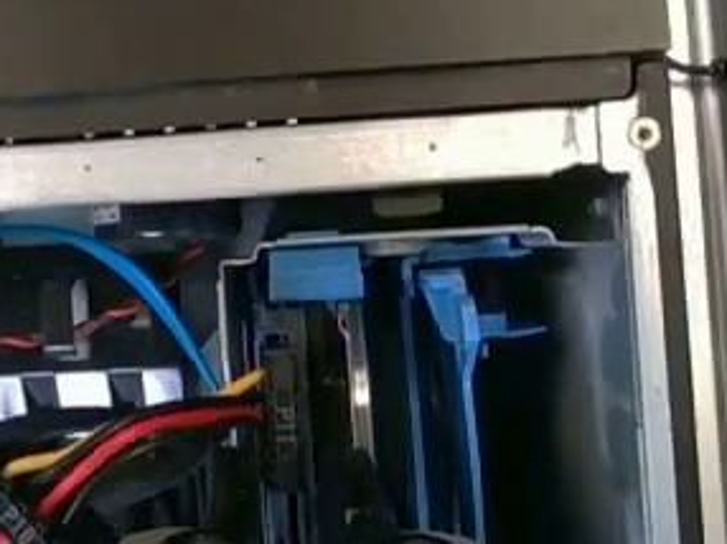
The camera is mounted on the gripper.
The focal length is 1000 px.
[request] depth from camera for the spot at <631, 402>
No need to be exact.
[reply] Roughly 18 centimeters from the viewpoint.
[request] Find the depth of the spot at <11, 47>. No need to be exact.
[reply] Looks like 16 centimeters.
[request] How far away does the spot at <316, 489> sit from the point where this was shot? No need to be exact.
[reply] I'd estimate 18 centimeters.
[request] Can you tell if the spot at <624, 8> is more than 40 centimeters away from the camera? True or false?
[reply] False
